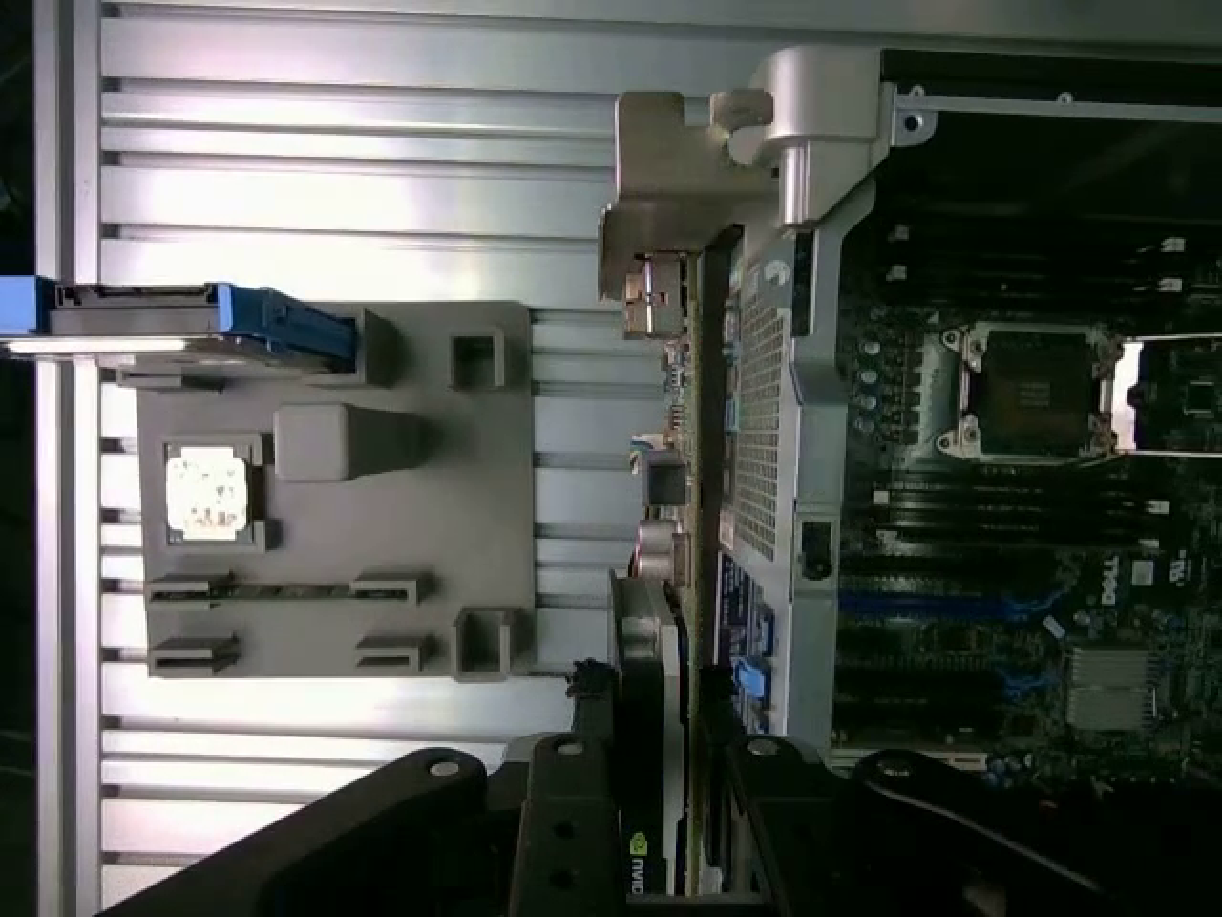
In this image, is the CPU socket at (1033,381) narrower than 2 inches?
No.

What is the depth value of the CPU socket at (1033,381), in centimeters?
40.0 centimeters.

